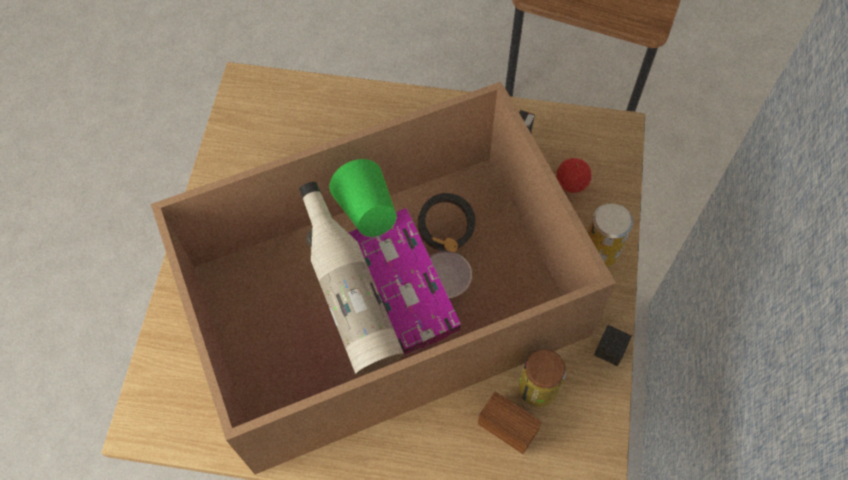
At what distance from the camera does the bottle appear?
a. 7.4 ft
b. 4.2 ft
b. 4.2 ft
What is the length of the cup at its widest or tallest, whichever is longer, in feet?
0.4 ft
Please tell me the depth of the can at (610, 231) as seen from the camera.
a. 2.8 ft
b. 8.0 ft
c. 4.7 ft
c. 4.7 ft
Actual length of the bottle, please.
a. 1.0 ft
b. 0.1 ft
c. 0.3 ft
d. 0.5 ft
a. 1.0 ft
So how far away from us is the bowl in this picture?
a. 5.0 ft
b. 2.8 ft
a. 5.0 ft
